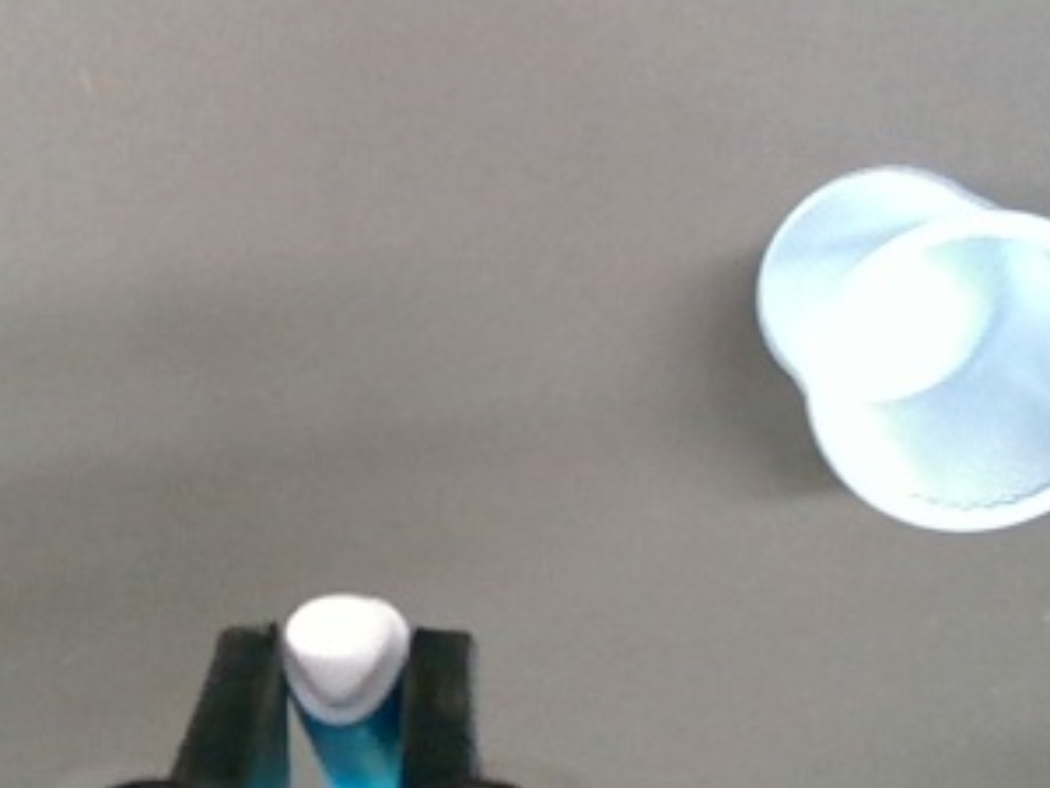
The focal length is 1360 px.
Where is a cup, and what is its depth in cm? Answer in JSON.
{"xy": [957, 348], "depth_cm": 45.1}
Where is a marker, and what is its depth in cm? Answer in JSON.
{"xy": [348, 656], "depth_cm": 14.9}
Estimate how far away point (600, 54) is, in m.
0.445
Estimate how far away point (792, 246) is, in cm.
44.6
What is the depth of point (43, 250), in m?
0.473
